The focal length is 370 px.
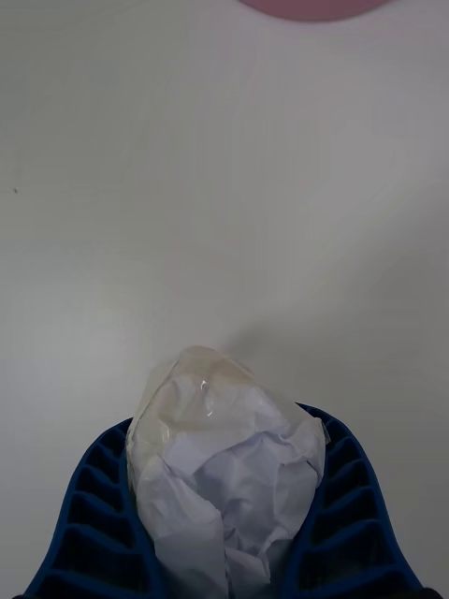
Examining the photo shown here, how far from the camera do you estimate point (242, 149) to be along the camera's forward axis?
0.19 meters

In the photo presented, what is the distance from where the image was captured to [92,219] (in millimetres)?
190

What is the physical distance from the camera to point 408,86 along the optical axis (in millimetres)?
196

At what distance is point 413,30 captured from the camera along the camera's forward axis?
198 millimetres

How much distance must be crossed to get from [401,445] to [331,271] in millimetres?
95

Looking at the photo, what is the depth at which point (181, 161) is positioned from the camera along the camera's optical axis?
7.56 inches

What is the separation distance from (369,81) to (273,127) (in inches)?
2.32

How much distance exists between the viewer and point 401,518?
0.18m

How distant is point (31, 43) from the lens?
0.640ft

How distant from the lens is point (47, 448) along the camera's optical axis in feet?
0.60

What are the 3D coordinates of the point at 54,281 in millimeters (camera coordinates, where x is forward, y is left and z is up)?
(187, 85, 11)

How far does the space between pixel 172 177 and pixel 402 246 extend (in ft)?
0.41

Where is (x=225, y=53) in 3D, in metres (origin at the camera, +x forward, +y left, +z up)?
(0.196, -0.003, 0.134)

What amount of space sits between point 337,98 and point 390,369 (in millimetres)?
146
